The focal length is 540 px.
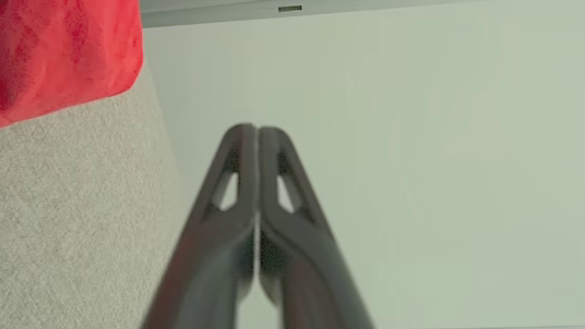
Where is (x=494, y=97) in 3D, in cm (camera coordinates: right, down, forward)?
(29.4, -10.0, 81.1)

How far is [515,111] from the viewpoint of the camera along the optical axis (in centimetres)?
82.5

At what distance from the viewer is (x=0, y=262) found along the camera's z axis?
195mm

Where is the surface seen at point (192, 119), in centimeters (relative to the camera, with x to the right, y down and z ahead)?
(-16.9, -7.6, 88.6)

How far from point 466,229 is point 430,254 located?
9.9 centimetres

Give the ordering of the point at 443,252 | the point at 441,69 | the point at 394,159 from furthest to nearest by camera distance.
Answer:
the point at 443,252, the point at 394,159, the point at 441,69

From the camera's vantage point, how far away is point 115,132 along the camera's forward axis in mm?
300

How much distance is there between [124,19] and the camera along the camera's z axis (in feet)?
0.577

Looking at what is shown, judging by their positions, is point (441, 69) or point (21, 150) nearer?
point (21, 150)

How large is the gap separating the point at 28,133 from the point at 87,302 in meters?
0.096

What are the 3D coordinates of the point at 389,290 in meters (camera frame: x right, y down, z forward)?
(0.203, 0.268, 1.200)

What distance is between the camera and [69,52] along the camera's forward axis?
167mm

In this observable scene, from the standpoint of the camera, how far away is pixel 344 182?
3.172 feet

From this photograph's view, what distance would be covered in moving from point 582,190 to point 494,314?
0.408 meters

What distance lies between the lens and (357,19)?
0.740m

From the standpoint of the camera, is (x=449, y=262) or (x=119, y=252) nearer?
(x=119, y=252)

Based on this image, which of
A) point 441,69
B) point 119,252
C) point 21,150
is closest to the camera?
point 21,150

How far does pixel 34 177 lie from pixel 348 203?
0.822 m

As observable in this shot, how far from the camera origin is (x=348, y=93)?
0.831 meters

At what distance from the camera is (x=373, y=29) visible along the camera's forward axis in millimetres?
751

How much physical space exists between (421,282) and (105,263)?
3.215 feet

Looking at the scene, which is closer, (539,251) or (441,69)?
(441,69)

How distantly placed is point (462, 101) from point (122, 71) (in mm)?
716
